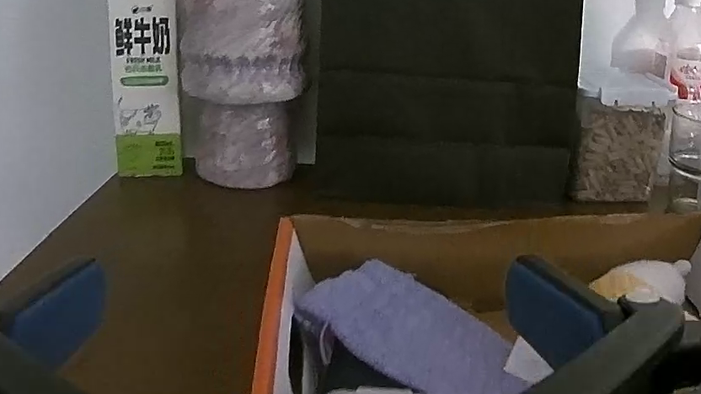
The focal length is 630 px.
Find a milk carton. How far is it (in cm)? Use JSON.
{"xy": [145, 87], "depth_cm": 65.0}
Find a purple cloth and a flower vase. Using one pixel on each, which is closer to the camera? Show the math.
Purple cloth: pixel (379, 312), depth ≈ 35.3 cm
Flower vase: pixel (243, 72), depth ≈ 60.7 cm
Comparison: 35.3 < 60.7
Closer to the camera: purple cloth
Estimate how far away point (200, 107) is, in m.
0.673
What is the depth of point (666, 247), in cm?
41.1
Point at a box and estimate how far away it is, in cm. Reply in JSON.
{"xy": [463, 258], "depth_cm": 41.8}
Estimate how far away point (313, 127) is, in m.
0.683
